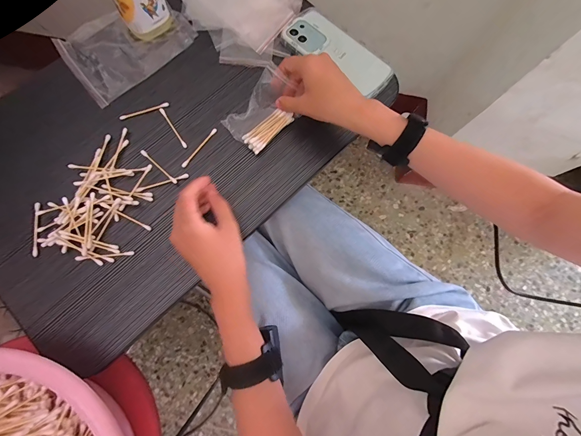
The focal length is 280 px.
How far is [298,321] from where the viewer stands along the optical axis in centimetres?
38.8

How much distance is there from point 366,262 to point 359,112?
19.9cm

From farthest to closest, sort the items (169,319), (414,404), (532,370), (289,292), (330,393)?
(169,319), (289,292), (330,393), (414,404), (532,370)

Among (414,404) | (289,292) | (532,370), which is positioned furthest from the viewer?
(289,292)

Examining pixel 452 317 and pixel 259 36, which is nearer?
pixel 452 317

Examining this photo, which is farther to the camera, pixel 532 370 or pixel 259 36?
pixel 259 36

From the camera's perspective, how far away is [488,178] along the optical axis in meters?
0.303

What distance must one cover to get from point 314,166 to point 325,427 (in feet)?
1.080

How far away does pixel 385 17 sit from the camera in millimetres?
605

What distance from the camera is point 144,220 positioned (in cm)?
35.1

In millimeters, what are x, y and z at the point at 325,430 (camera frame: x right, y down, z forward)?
(41, 252, 330)

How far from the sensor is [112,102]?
392 millimetres

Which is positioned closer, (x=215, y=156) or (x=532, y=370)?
(x=532, y=370)

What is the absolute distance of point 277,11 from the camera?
0.410 meters

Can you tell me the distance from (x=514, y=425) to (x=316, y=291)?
25.4cm

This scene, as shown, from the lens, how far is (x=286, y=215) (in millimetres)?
399

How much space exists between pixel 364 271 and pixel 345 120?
203mm

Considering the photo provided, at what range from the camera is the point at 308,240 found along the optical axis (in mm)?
401

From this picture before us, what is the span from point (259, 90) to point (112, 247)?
0.277 m

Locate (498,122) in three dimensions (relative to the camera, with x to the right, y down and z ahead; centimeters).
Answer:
(43.0, -19.9, 60.5)

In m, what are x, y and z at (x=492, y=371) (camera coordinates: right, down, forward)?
(0.167, 0.127, 0.236)

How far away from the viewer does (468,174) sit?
1.013ft

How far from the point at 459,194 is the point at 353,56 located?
9.79 inches
